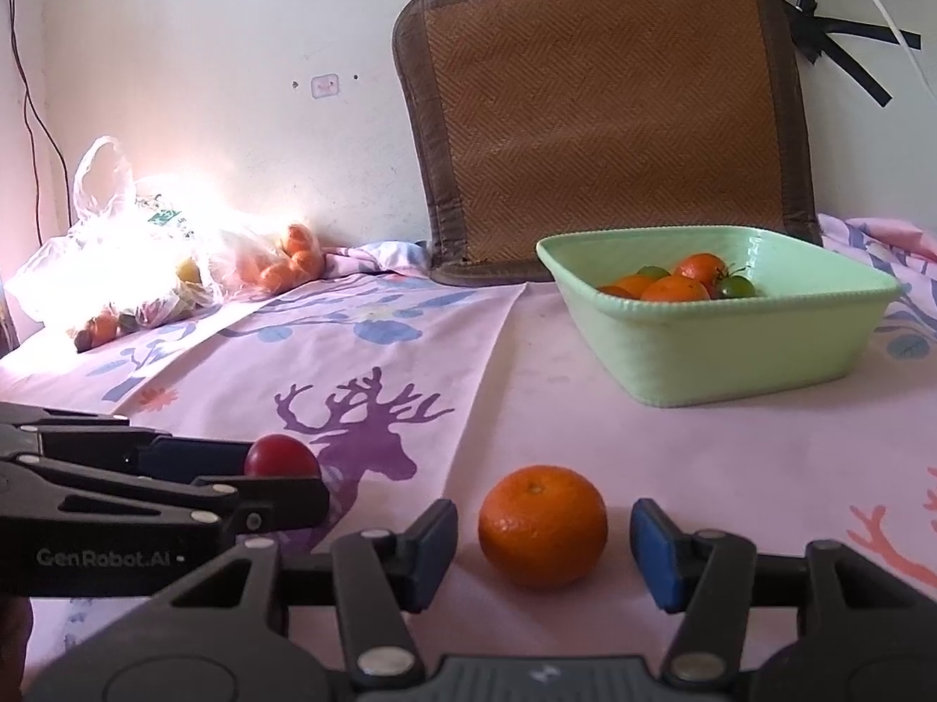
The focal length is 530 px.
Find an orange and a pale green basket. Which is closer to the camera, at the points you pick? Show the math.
Orange: at (543, 521), depth: about 13.9 cm
Pale green basket: at (810, 323), depth: about 20.7 cm
Depths: 13.9 < 20.7
Answer: orange
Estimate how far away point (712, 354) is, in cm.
21.1
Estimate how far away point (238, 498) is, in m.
0.131
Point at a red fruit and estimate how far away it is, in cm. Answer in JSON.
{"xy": [276, 454], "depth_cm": 17.2}
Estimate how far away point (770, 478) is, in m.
0.183
